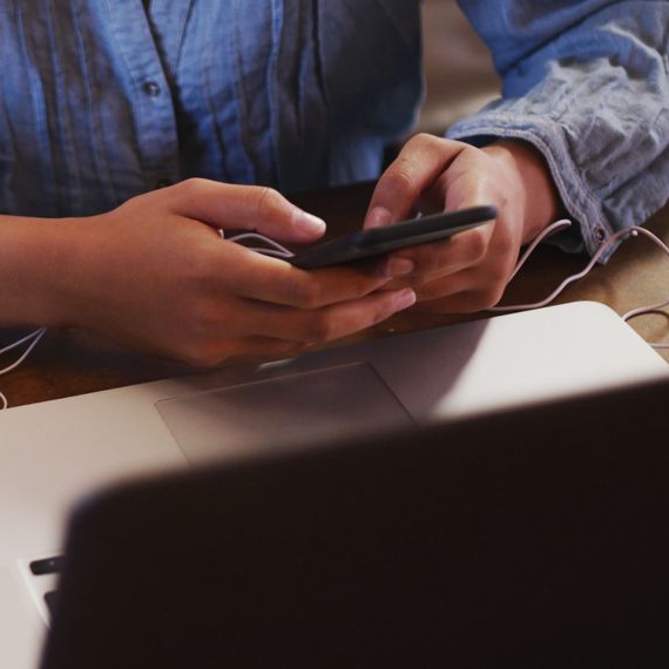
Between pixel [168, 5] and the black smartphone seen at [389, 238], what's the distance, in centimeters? 36.5 cm
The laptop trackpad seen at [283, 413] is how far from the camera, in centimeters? 91.8 cm
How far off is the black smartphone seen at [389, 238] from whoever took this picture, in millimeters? 826 mm
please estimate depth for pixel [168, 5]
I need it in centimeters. 113.9 cm
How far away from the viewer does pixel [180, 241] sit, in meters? 0.932 m
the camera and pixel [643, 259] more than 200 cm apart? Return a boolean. False
